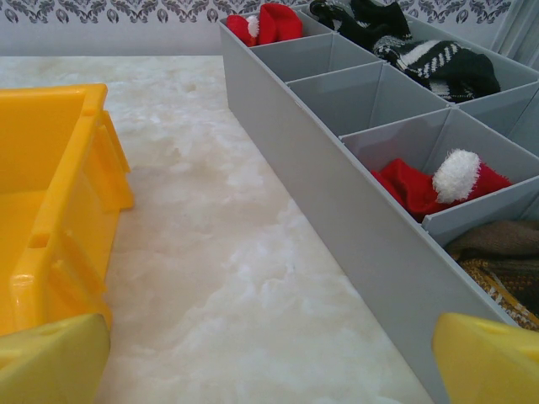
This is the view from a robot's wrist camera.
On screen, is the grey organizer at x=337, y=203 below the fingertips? No.
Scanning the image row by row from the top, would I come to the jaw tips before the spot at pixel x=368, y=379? Yes.
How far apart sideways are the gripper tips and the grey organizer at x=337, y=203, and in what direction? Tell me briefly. Estimate: 0.036 metres right.
